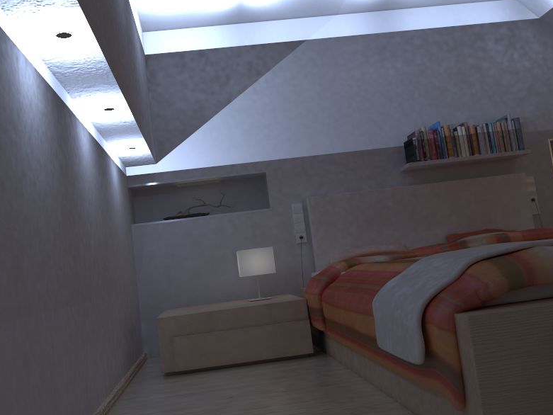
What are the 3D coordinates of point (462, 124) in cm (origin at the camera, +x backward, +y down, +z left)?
(-468, -61, -137)

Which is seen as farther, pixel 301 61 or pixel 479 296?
pixel 301 61

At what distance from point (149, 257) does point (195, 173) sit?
0.69m

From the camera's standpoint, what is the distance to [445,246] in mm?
3577

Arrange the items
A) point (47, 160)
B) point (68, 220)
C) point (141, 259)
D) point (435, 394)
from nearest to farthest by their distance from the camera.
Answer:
point (435, 394)
point (47, 160)
point (68, 220)
point (141, 259)

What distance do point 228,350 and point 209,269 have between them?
3.48 feet

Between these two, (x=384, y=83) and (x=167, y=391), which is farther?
(x=384, y=83)

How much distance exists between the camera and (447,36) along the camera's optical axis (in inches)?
193

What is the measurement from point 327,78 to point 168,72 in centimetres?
120

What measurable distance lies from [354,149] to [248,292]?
1325 millimetres

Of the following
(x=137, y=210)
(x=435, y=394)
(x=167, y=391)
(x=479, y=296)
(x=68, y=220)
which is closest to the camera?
(x=479, y=296)

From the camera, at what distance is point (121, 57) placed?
2878 mm

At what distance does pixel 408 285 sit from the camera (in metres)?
2.03

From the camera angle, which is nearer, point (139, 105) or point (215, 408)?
point (215, 408)

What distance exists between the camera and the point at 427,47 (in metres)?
4.87

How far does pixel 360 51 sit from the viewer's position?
4811 millimetres

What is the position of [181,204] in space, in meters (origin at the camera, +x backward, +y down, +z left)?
(-4.84, -0.03, 0.74)

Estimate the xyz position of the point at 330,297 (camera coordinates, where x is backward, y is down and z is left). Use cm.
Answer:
(-316, 45, -27)

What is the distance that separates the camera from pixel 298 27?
4.78 m

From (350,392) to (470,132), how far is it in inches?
106

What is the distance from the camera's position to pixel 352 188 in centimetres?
469

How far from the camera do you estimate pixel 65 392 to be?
2072mm

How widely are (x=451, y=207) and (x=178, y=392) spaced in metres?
2.56
